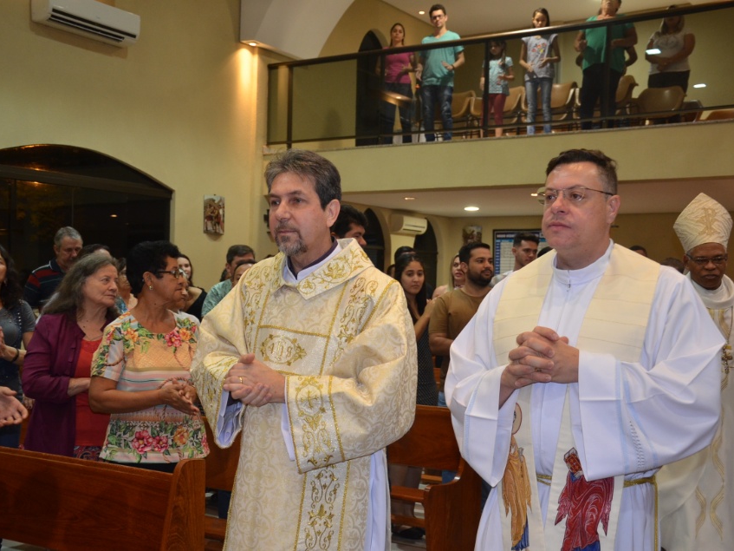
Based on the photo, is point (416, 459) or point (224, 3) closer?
point (416, 459)

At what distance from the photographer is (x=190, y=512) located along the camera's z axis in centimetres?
240

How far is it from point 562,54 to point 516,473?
22.1 ft

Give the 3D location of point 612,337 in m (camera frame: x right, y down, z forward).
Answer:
(0.70, 0.18, 2.34)

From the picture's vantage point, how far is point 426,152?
30.4ft

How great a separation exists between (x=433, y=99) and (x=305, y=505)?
296 inches

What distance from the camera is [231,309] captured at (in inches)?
102

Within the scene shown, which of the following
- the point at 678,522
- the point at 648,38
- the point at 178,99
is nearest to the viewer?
the point at 678,522

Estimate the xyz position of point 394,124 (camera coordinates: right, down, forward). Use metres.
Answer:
(0.33, -1.78, 9.67)

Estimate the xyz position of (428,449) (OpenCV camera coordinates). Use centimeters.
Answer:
(29, 82, 389)

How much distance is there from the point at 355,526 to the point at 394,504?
2.85 m

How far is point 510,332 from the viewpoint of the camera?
8.18 ft

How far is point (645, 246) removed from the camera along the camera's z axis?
1208cm

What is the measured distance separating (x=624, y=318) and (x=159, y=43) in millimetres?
7841

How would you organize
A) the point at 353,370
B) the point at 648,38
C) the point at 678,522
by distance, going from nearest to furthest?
the point at 353,370 < the point at 678,522 < the point at 648,38

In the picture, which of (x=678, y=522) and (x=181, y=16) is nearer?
(x=678, y=522)

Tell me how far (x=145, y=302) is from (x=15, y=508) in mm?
940

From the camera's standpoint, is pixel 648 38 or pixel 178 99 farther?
pixel 178 99

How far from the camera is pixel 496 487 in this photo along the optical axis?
2469mm

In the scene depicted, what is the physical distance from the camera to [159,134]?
30.1 feet

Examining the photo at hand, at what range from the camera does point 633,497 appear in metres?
2.33

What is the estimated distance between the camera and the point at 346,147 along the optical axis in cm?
980

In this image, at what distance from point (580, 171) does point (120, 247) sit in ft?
23.4
